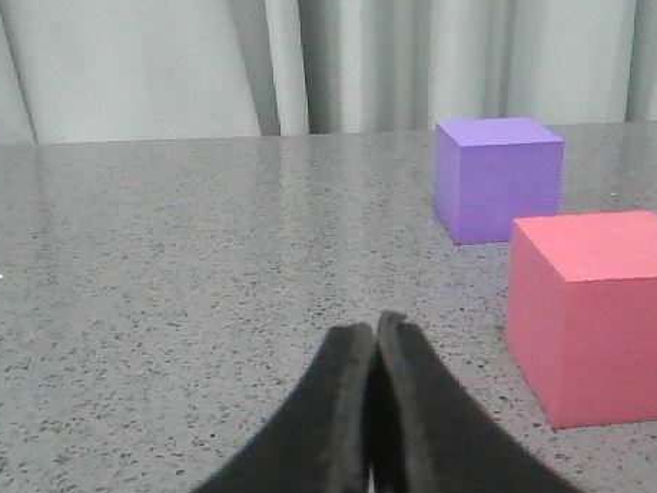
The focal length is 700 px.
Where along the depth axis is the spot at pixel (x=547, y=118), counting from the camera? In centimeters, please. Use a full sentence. Along the camera's viewing axis, the spot at pixel (x=547, y=118) is 67.7 centimeters out.
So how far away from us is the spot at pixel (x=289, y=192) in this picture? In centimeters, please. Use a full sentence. Measured from the camera, the spot at pixel (x=289, y=192) is 50.1 centimeters away.
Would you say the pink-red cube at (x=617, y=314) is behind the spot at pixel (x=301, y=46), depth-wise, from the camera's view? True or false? false
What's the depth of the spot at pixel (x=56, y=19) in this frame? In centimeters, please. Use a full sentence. Looking through the camera, the spot at pixel (x=56, y=19) is about 60.7 centimeters away.
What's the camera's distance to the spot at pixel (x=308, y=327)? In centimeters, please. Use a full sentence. From the lens, the spot at pixel (x=308, y=327) is about 32.5 centimeters away.
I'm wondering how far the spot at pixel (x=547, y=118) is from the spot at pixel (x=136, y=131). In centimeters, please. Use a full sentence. The spot at pixel (x=136, y=131) and the spot at pixel (x=547, y=118) sit about 39.1 centimeters from each other.
